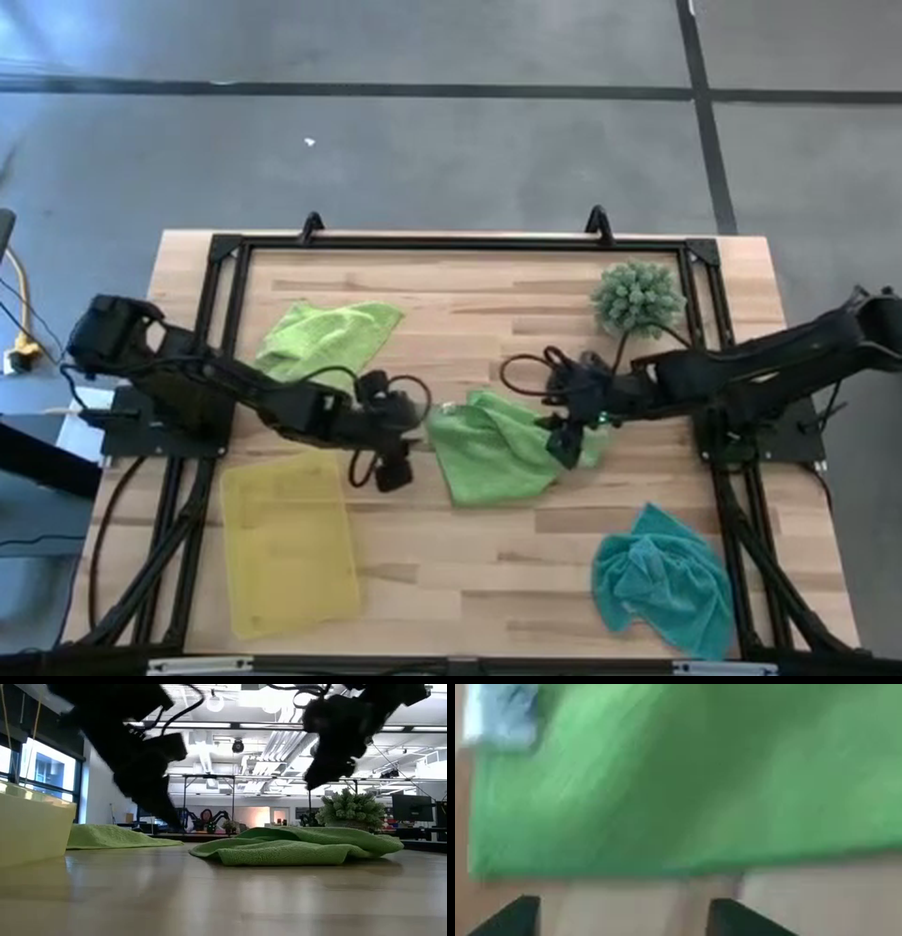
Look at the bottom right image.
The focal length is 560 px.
What's the depth of the small white tag at 502,705 in this frame in m?
=> The small white tag at 502,705 sits about 0.153 meters away.
how far away is pixel 894,711 from the camera in this shot
I need it in m.
=> I'd estimate 0.167 meters.
How far does the camera sit from pixel 635,921 in m?
=> Close to 0.141 meters.
Does pixel 464,802 lie beyond 0.3 meters of the camera? (Y/N)
=> N
